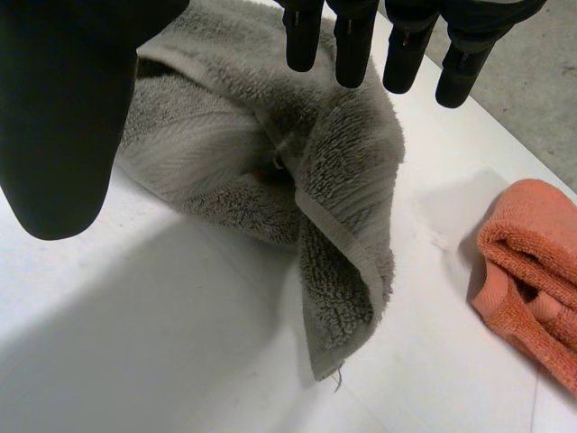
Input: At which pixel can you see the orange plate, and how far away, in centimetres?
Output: Not found.
Input: Find the orange cloth. Give the pixel, then the depth in centimetres.
Output: x=532, y=262, 25.2 centimetres
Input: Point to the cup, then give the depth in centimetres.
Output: Not in view.
Input: How far away does the spot at pixel x=187, y=271 sit from the point where this was shot, in centimetres? Just the number.
Output: 18.0
